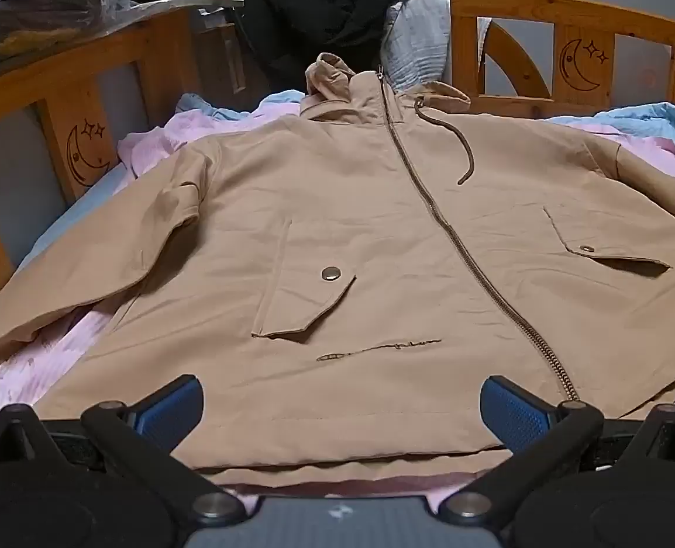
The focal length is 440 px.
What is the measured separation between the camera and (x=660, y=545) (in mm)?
39

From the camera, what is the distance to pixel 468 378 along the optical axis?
0.245m

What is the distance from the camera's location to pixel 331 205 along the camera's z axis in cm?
44.2

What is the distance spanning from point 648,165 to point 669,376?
0.323 meters

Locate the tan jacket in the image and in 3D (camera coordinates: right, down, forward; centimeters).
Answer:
[367, 249], at (2.6, -2.1, 37.2)

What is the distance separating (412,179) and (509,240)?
15.8 cm

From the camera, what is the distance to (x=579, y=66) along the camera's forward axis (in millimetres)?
632

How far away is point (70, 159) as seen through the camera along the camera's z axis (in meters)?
0.499

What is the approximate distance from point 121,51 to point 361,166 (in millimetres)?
447

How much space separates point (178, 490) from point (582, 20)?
33.10 inches

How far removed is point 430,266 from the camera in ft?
1.188

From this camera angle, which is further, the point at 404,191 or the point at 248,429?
the point at 404,191

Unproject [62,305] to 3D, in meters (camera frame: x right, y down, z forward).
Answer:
(-0.223, 0.026, 0.303)

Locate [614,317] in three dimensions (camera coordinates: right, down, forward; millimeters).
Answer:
(213, 33, 286)

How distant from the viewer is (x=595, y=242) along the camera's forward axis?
14.75 inches

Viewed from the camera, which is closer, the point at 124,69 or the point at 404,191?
the point at 404,191

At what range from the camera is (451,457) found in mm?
206

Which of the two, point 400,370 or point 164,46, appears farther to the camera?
point 164,46
